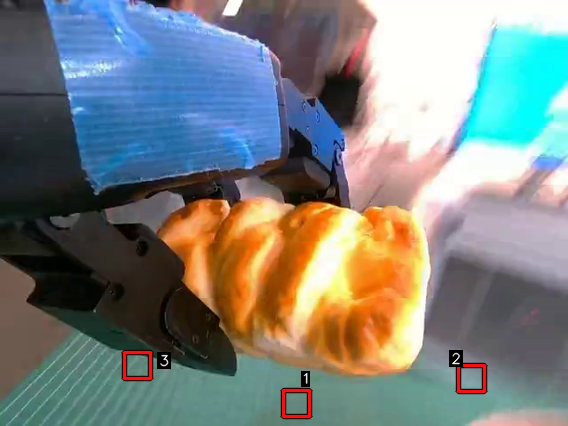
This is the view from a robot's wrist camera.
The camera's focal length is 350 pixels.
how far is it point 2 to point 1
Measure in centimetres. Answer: 18.1 cm
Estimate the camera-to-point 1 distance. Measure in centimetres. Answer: 28.7 cm
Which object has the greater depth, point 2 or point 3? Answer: point 2
